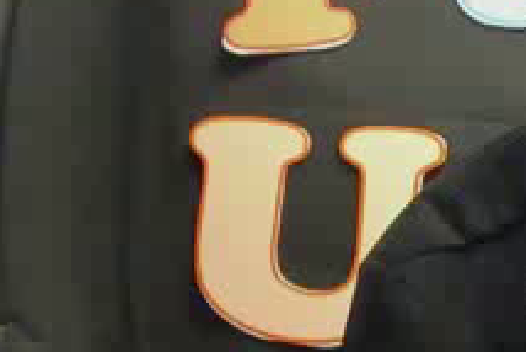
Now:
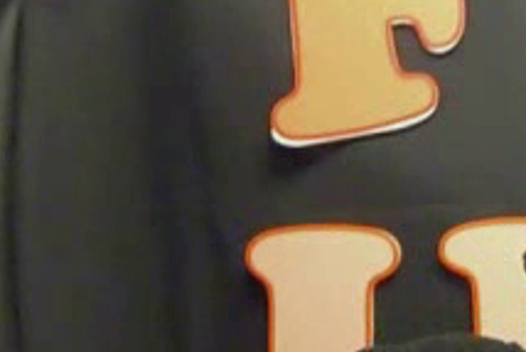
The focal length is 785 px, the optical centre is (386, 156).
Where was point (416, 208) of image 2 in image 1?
[327, 111]
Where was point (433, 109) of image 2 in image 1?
[350, 37]
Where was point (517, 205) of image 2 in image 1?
[406, 118]
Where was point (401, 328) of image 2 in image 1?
[306, 202]
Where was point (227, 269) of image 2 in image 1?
[172, 146]
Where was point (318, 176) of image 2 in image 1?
[254, 78]
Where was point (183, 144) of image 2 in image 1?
[149, 42]
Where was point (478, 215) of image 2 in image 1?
[374, 122]
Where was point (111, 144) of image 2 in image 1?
[90, 42]
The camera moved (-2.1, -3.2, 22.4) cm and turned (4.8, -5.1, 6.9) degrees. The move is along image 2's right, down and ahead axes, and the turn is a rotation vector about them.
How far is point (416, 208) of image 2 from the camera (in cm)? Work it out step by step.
Match in image 1: (327, 111)
Lens distortion: too large to triangulate
Depth ≈ 75.6 cm
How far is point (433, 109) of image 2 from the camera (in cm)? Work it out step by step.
Match in image 1: (350, 37)
Lens distortion: too large to triangulate
Depth ≈ 79.3 cm
